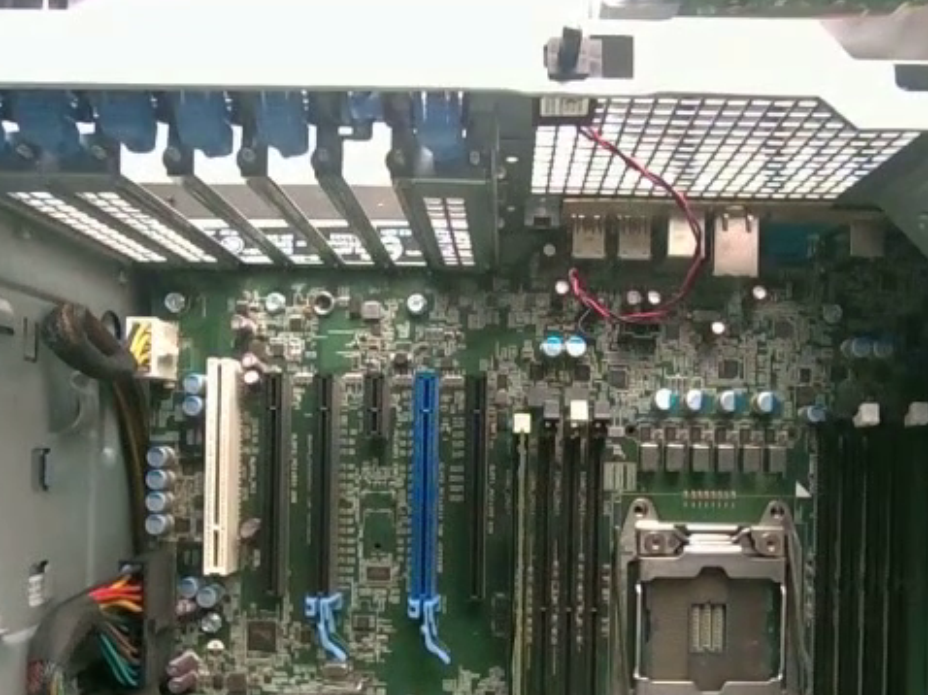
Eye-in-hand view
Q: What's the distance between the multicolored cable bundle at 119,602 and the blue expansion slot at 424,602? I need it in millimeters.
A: 113
